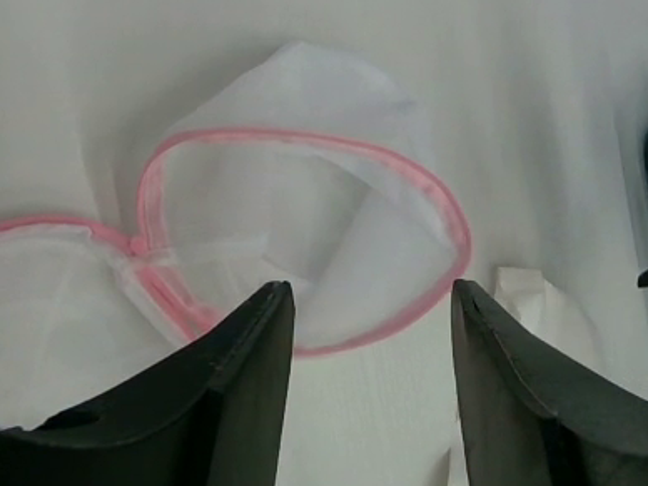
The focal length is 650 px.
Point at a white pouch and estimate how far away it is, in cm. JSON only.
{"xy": [309, 216], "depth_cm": 41.9}
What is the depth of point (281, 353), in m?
0.13
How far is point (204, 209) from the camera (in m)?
0.34
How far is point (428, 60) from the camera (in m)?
0.51
